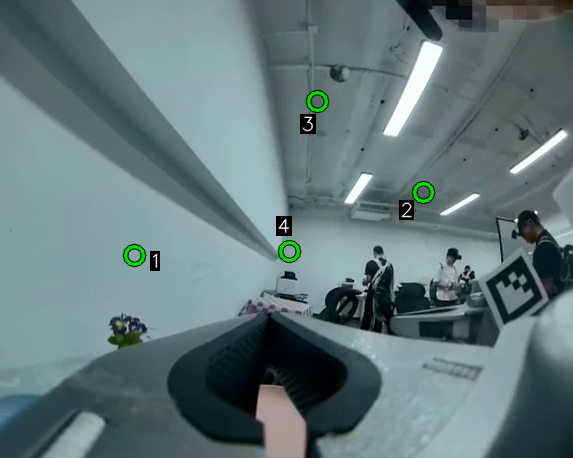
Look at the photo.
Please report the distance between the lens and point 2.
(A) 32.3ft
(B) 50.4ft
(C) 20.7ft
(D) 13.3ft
(D) 13.3ft
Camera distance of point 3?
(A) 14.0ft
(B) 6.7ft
(B) 6.7ft
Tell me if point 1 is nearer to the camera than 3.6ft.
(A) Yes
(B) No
(A) Yes
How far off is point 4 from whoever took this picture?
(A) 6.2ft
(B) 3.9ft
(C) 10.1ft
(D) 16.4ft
(D) 16.4ft
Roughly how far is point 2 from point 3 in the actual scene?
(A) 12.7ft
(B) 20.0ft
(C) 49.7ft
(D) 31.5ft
(A) 12.7ft
